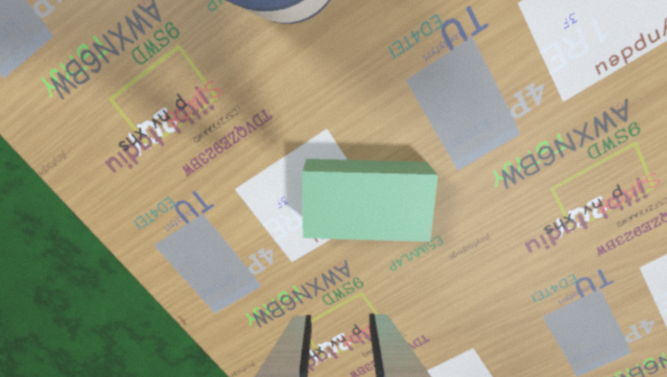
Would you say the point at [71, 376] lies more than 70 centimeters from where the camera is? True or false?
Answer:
True
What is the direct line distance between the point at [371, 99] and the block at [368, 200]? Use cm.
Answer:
It's about 6.1 centimeters.
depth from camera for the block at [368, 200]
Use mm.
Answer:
I'd estimate 229 millimeters.
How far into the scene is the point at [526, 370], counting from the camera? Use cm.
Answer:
The depth is 30.4 centimeters.
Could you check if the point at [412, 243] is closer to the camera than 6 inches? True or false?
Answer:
False
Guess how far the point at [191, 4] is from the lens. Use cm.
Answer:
22.1 centimeters.
